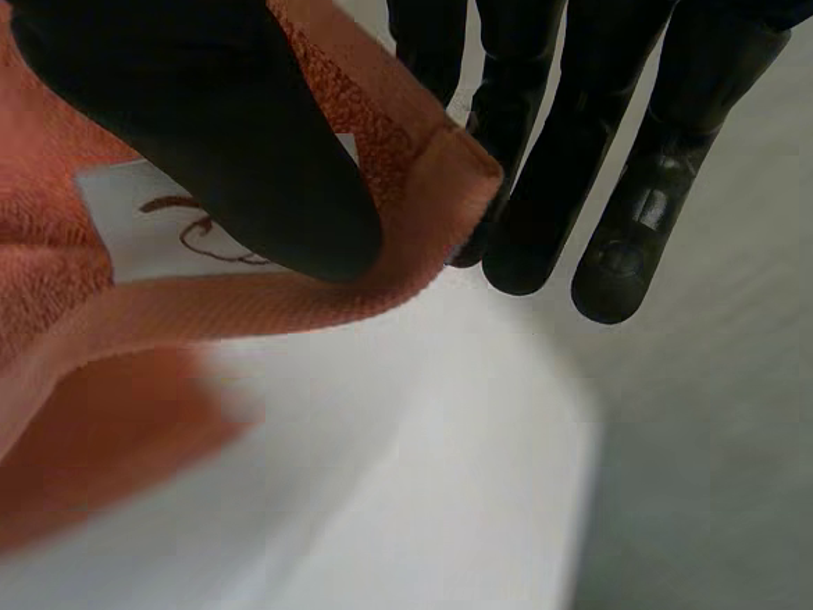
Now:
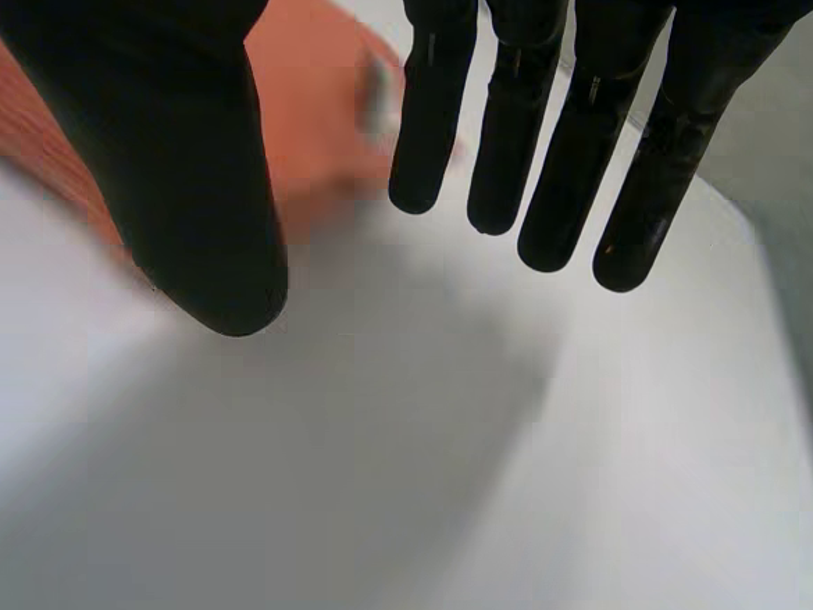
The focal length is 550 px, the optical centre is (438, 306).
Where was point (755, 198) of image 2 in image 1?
[635, 414]
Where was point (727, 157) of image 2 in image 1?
[618, 375]
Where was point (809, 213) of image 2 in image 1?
[674, 440]
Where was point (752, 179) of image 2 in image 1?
[635, 399]
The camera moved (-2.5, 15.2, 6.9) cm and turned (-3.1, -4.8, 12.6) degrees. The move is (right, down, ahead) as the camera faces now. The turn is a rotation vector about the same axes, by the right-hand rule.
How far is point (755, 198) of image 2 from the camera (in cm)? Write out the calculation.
In image 1: (635, 414)
Lens distortion: small
With the camera's turn undone = (635, 414) rotated by (3.1, 4.8, -12.6) degrees = (703, 335)
Parallax in y = 335 − 198 = 137 px
Pixels from centre = 335 − 306 = 29 px
Depth = (focal length × move down − pixels from centre × move ahead) / parallax = (550 × 15.2 − 29 × 6.9) / 137 = (8360 − 200.1) / 137 = 8159.9 / 137 = 59.6 cm
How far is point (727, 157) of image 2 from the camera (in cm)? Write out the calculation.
In image 1: (618, 375)
Lens distortion: small
With the camera's turn undone = (618, 375) rotated by (3.1, 4.8, -12.6) degrees = (677, 300)
Parallax in y = 300 − 157 = 143 px
Pixels from centre = 300 − 306 = -6 px
Depth = (focal length × move down − pixels from centre × move ahead) / parallax = (550 × 15.2 − (-6) × 6.9) / 143 = (8360 − (-41.4)) / 143 = 8401.4 / 143 = 58.8 cm
